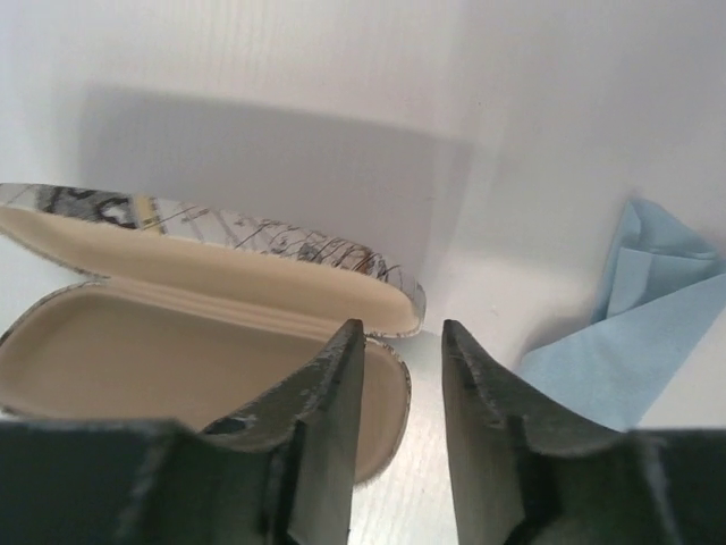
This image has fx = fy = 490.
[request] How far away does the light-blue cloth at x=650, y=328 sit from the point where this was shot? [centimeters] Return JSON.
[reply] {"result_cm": 15.6}
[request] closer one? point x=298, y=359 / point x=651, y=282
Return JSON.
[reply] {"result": "point x=651, y=282"}
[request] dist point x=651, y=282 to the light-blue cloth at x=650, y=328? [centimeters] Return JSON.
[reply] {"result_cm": 1.6}
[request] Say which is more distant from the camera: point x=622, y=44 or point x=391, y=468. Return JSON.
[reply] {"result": "point x=391, y=468"}
